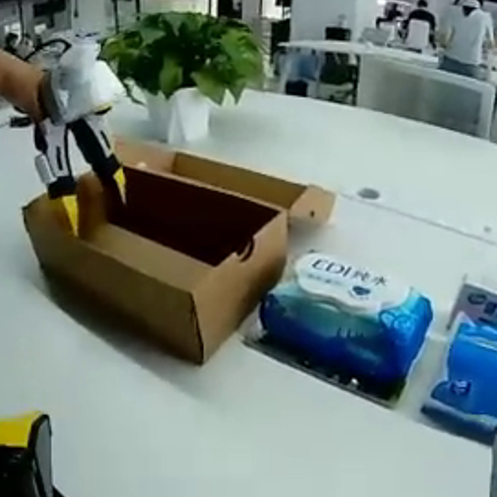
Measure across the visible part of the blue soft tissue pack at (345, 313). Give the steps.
True span ~ 9.8 cm
Edges: (326, 370), (361, 268)
Apparent span = sqrt((361 - 326)**2 + (370 - 268)**2) = 108 px
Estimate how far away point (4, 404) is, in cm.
27.4
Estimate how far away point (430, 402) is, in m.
0.285
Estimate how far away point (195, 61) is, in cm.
71.8
